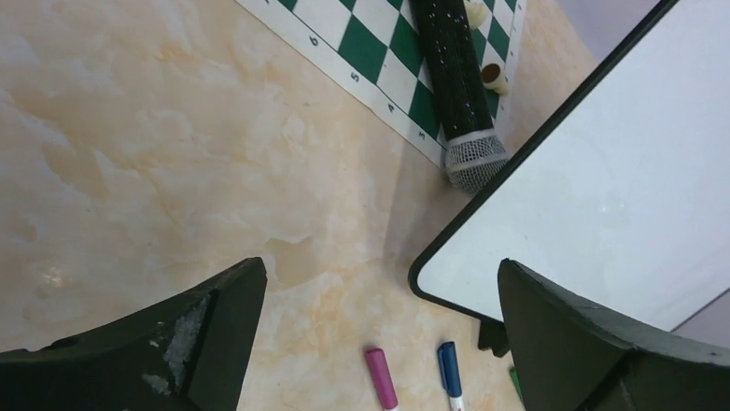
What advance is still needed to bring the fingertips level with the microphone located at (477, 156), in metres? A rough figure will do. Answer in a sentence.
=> Along the gripper's pointing direction, the microphone located at (477, 156) lies ahead of the fingertips by 0.15 m.
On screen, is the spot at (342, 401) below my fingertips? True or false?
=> True.
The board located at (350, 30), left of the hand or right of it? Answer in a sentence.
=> The board located at (350, 30) is positioned to the gripper's left.
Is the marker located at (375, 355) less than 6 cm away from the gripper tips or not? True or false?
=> false
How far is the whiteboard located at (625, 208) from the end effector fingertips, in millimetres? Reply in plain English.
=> Straight-line range from the fingertips to the whiteboard located at (625, 208): 232 mm.
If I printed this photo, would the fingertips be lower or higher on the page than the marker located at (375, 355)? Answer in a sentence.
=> The fingertips are higher in the photo.
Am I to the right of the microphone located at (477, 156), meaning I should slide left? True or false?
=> false
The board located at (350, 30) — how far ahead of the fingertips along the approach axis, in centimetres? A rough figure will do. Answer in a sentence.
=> Along the gripper's pointing direction, the board located at (350, 30) lies ahead of the fingertips by 20 cm.
